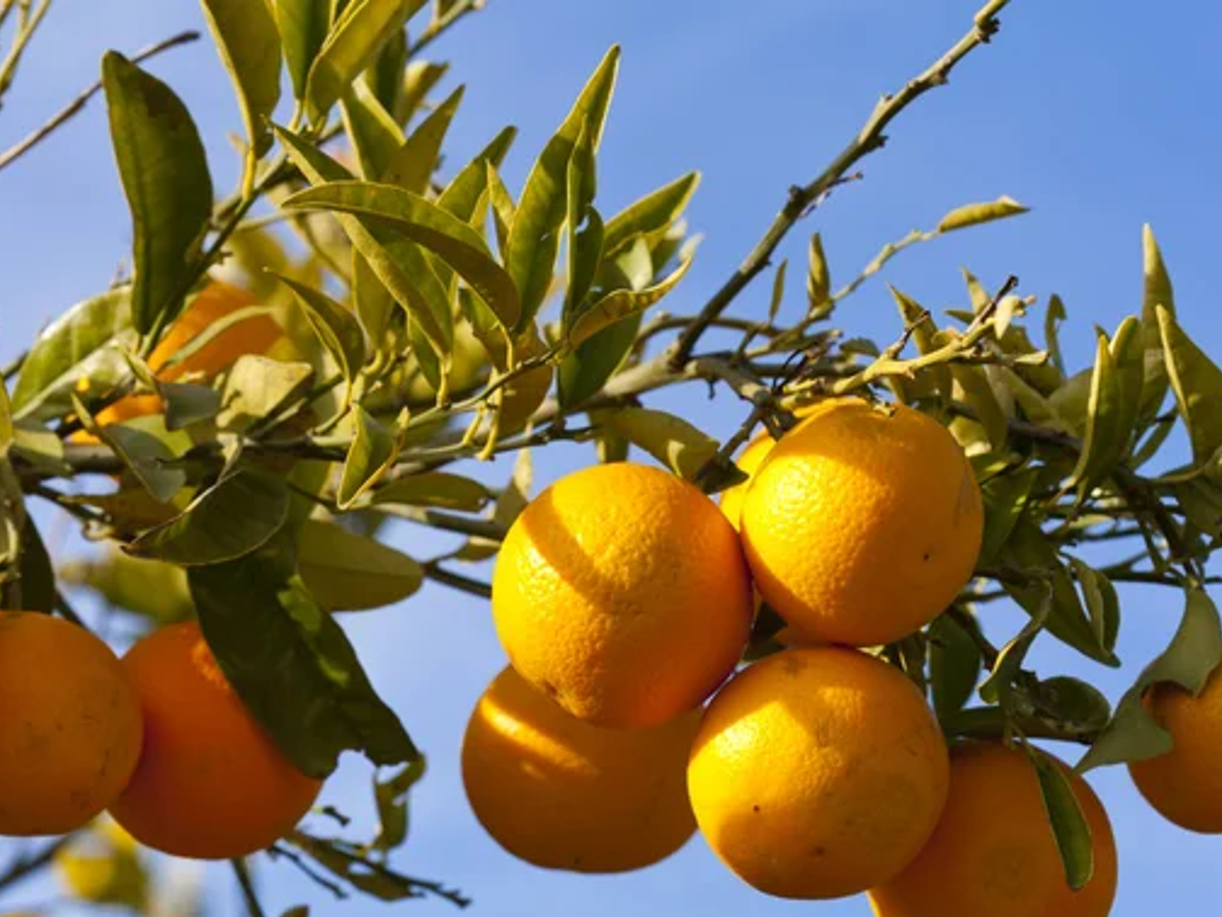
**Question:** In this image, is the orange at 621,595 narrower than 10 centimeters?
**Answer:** yes

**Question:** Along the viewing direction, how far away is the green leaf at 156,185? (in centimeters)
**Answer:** 88.8 centimeters

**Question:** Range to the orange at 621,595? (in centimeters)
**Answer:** 79.0 centimeters

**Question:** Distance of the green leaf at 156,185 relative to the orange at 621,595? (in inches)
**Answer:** 8.3 inches

